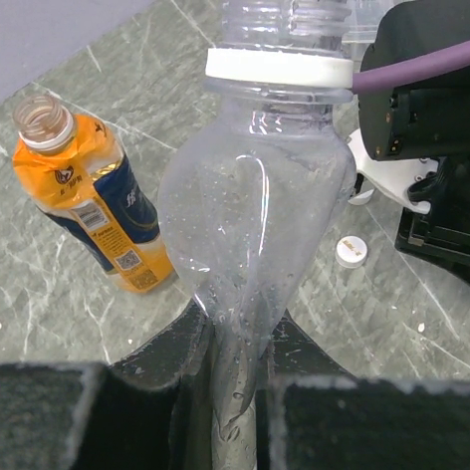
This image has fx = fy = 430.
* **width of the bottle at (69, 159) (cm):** 6.5
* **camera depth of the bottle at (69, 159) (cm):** 25.8
